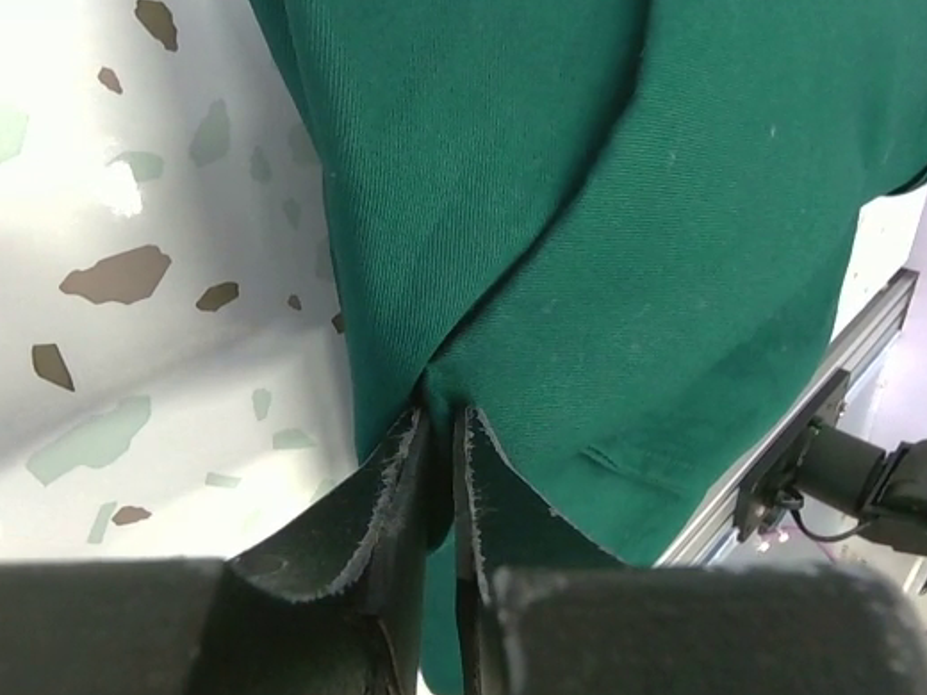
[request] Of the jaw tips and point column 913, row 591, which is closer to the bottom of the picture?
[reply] Point column 913, row 591.
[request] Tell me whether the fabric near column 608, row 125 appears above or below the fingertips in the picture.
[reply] Above.
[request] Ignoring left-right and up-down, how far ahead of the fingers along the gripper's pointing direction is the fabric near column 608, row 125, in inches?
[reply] 1.9 inches.
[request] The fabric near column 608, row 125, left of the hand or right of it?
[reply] Right.
